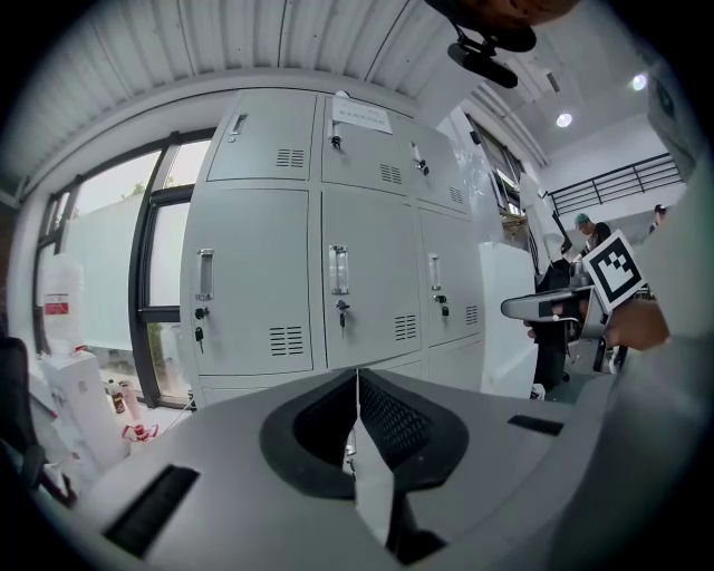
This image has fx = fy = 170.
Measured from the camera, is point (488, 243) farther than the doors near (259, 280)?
Yep

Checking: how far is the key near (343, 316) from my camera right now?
Approximately 37.4 cm

